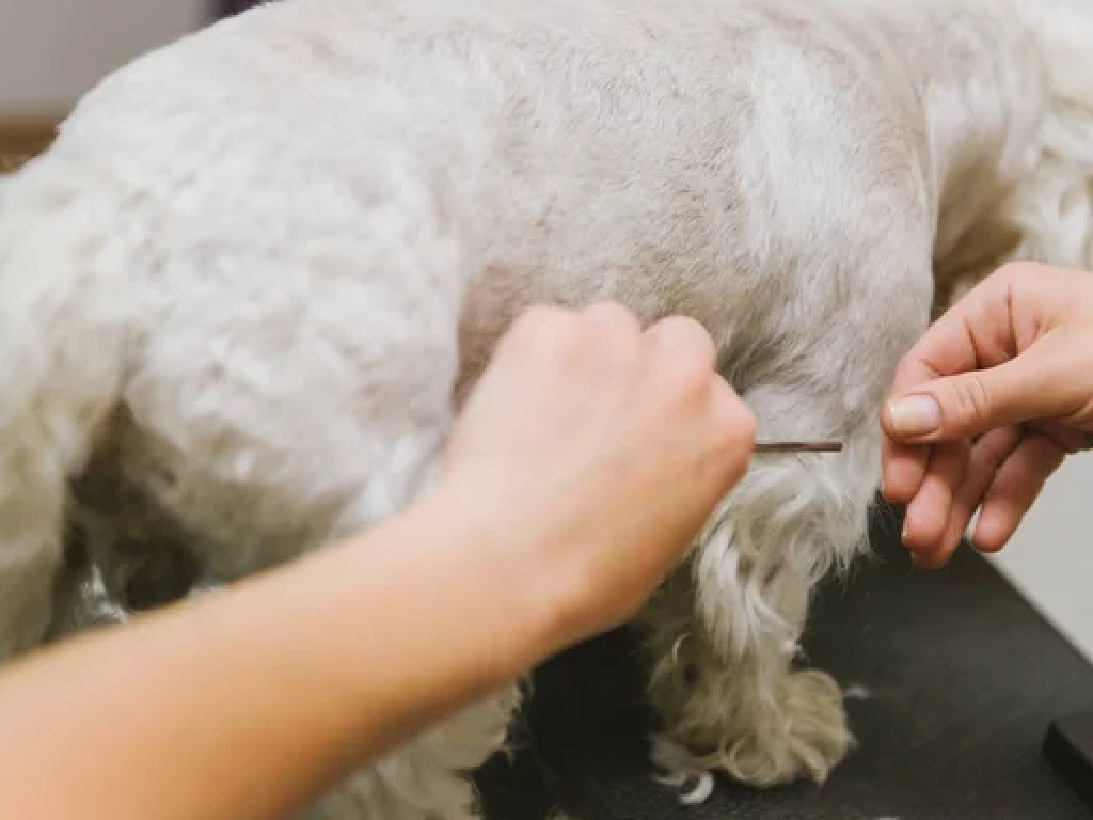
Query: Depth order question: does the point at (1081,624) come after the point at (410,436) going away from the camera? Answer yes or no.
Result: yes
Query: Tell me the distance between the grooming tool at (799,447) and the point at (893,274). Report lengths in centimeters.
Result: 10.8 centimeters
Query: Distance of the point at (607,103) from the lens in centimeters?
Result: 66.1 centimeters
